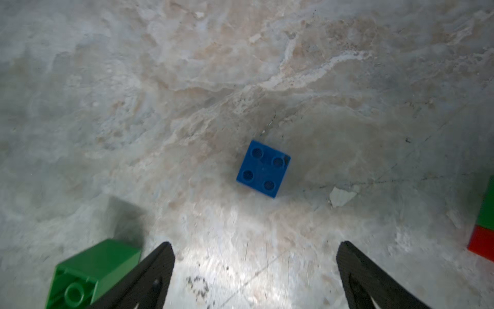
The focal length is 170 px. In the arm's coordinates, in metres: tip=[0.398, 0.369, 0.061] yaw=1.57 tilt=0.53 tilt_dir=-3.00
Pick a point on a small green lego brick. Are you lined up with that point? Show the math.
Small green lego brick: pixel (86, 275)
Where the gripper would land: (257, 221)
Gap right in the picture ≈ -0.114 m
Gap up in the picture ≈ -0.026 m
Picture right, in the arm's axes = (cos(yaw), sin(yaw)) = (cos(1.57), sin(1.57)) = (0.001, 1.000)
Picture up, in the arm's axes = (-sin(yaw), cos(yaw)) = (-1.000, 0.001)
Move = gap right × picture right + gap up × picture up = -0.114 × (0.001, 1.000) + (-0.026) × (-1.000, 0.001) = (0.026, -0.114) m
New position = tip + move = (0.398, 0.369) + (0.026, -0.114) = (0.424, 0.255) m
Distance to move = √(0.026² + (-0.114)²) = 0.117 m
Lined up (within 0.02 m)? 0.117 ≥ 0.02, so no
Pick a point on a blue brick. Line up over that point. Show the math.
Blue brick: pixel (265, 164)
Where the gripper would land: (257, 221)
Gap right in the picture ≈ 0.006 m
Gap up in the picture ≈ 0.044 m
Picture right, in the arm's axes = (cos(yaw), sin(yaw)) = (cos(1.57), sin(1.57)) = (0.001, 1.000)
Picture up, in the arm's axes = (-sin(yaw), cos(yaw)) = (-1.000, 0.001)
Move = gap right × picture right + gap up × picture up = 0.006 × (0.001, 1.000) + 0.044 × (-1.000, 0.001) = (-0.044, 0.006) m
New position = tip + move = (0.398, 0.369) + (-0.044, 0.006) = (0.354, 0.375) m
Distance to move = √((-0.044)² + 0.006²) = 0.044 m
Lined up before moving (within 0.02 m)? 0.044 ≥ 0.02, so no
